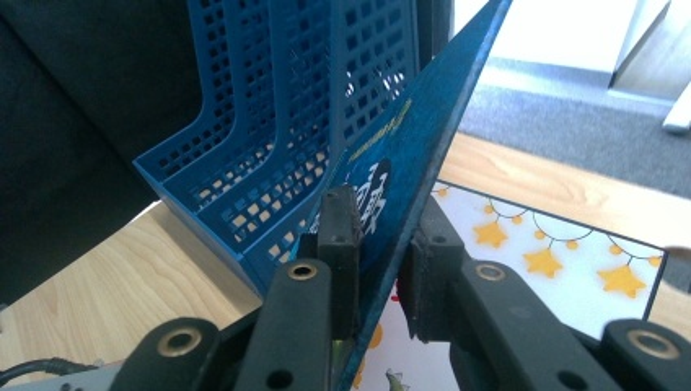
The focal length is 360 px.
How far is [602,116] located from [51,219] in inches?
75.94

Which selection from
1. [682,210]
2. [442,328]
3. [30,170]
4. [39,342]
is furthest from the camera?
[30,170]

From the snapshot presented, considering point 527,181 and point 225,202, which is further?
point 527,181

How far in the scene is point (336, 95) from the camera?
11.81 inches

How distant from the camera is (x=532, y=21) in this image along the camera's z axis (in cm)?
159.1

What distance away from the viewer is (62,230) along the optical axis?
3.400ft

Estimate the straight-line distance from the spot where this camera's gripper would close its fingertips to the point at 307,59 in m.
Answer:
0.29

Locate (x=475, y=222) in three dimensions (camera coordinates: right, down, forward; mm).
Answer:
(137, 29, 374)

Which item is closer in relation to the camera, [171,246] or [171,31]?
[171,246]

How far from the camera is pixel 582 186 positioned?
380mm

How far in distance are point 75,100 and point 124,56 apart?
18.0cm

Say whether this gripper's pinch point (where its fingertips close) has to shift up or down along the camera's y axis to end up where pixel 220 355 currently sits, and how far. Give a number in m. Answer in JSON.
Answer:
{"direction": "down", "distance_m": 0.020}

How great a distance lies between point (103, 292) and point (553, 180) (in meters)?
0.53

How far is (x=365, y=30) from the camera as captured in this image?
0.30m

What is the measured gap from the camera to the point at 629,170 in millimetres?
1183

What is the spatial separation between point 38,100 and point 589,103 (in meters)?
1.89

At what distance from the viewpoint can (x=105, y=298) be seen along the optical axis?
0.41 metres

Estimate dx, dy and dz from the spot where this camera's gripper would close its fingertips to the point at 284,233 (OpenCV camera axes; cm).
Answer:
(-6.3, 2.8, 20.4)

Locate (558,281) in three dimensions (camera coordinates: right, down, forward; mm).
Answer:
(189, 76, 311)

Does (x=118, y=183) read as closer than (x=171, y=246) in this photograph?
No

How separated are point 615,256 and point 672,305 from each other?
52 mm

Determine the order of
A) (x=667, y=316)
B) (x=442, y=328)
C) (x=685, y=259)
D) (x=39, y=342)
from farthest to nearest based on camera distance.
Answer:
(x=39, y=342) > (x=685, y=259) > (x=667, y=316) > (x=442, y=328)

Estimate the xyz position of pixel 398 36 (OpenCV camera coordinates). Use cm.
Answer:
(4.9, -14.4, 32.1)

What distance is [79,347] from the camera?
365 mm

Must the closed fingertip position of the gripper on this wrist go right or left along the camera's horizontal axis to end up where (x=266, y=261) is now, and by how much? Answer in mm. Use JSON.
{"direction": "left", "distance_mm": 78}

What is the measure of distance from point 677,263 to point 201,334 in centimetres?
39.5

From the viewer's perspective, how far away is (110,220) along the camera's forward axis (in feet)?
3.72
